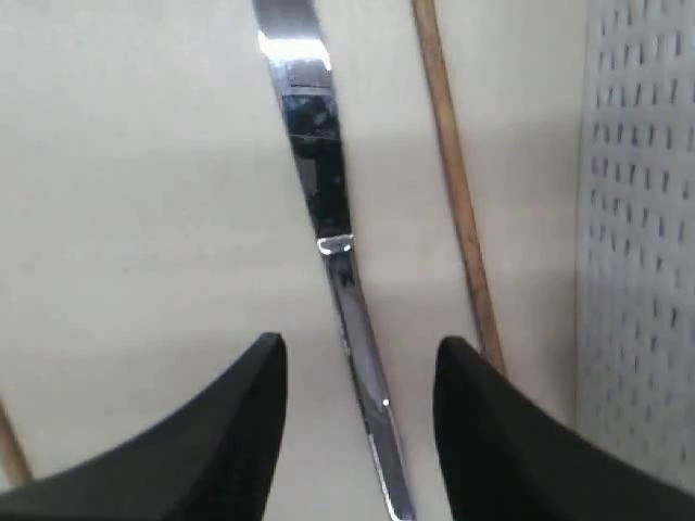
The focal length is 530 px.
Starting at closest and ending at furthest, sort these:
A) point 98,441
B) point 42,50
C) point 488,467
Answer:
point 488,467, point 42,50, point 98,441

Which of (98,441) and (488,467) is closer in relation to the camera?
(488,467)

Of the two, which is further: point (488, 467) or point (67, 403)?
point (67, 403)

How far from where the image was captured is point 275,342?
110mm

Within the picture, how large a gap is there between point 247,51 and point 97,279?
0.293ft

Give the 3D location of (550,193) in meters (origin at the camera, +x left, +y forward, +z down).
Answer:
(-0.065, 0.171, -0.014)

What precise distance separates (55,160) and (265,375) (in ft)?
0.374

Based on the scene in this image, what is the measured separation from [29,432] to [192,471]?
0.167m

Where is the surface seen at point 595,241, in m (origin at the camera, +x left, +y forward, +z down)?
(-0.077, 0.166, 0.001)

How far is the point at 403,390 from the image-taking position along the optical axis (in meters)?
0.191

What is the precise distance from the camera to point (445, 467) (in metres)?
0.107

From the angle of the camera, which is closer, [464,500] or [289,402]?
[464,500]

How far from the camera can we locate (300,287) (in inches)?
7.07

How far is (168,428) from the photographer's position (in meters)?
0.077

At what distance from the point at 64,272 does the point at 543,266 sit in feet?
0.518

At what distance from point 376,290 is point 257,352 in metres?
0.080

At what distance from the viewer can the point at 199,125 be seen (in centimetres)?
16.4

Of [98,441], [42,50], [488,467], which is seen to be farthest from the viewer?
[98,441]

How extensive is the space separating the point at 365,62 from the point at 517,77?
46 millimetres

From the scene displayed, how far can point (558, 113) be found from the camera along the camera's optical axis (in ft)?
0.537

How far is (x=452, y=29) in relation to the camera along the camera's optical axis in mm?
157

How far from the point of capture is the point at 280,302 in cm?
18.1

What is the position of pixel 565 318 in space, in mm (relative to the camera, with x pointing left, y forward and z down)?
(-74, 183, 27)
